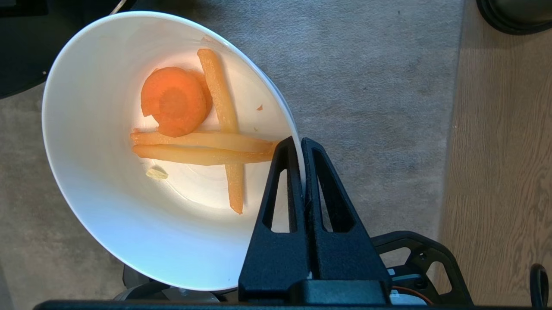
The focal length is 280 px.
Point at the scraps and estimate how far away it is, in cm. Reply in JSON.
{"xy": [174, 101], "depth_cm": 13.6}
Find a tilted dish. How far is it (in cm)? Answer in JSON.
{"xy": [108, 215], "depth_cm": 13.8}
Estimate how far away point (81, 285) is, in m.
0.980
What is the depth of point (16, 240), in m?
0.969
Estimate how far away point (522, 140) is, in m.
0.704
